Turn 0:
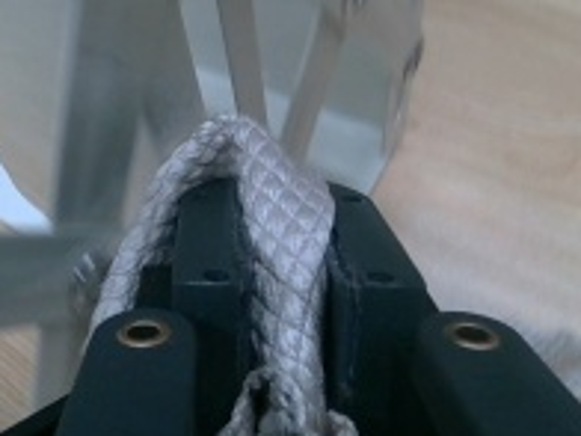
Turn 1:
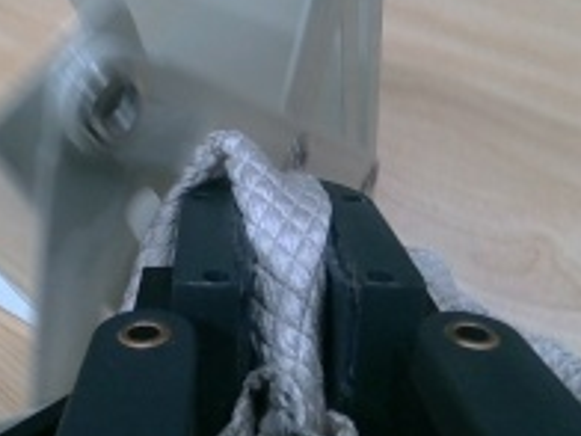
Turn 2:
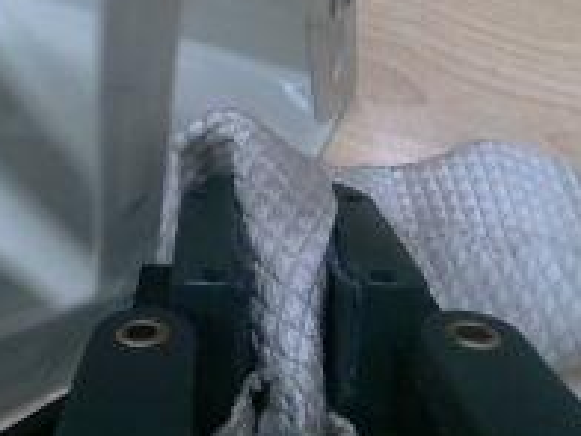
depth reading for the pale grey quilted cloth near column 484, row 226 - 11 cm
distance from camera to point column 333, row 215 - 10 cm
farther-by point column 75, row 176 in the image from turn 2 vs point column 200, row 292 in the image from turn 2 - 8 cm
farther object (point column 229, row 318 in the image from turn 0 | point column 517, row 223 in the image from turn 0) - Point column 517, row 223 in the image from turn 0
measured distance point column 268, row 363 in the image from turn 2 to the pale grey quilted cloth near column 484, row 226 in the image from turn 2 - 5 cm
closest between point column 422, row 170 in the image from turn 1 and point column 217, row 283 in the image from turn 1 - Point column 217, row 283 in the image from turn 1
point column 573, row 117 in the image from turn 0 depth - 21 cm
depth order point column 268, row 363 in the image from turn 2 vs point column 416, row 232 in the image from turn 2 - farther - Point column 416, row 232 in the image from turn 2
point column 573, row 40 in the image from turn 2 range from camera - 16 cm
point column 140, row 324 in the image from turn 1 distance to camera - 7 cm
